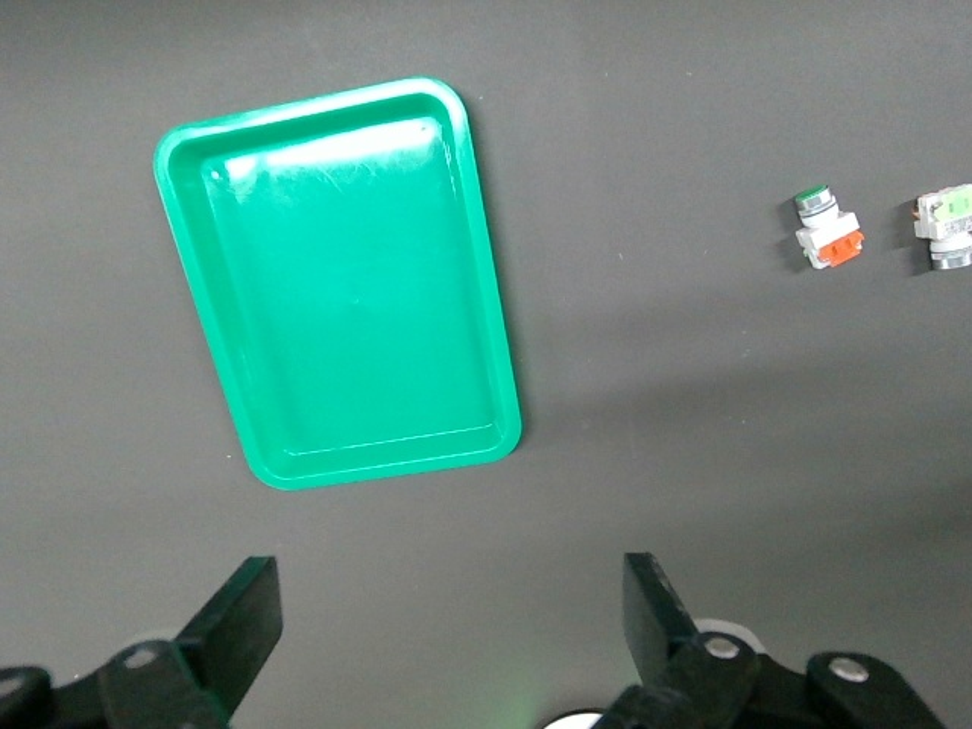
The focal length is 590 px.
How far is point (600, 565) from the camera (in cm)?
60.8
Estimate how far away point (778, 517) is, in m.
0.581
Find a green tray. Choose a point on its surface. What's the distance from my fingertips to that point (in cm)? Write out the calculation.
Where the fingertips would meet: at (453, 593), depth ≈ 16.4 cm
Green tray: at (328, 220), depth ≈ 51.8 cm
Forward = object depth - fingertip depth = 51.8 - 16.4 = 35.4 cm
Right of the fingertips ≈ -13.2 cm
Down from the fingertips ≈ -19.5 cm
Total distance = sqrt(forward^2 + right^2 + down^2) = sqrt(35.4^2 + (-13.2)^2 + (-19.5)^2) = 42.5 cm
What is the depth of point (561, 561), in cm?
60.8
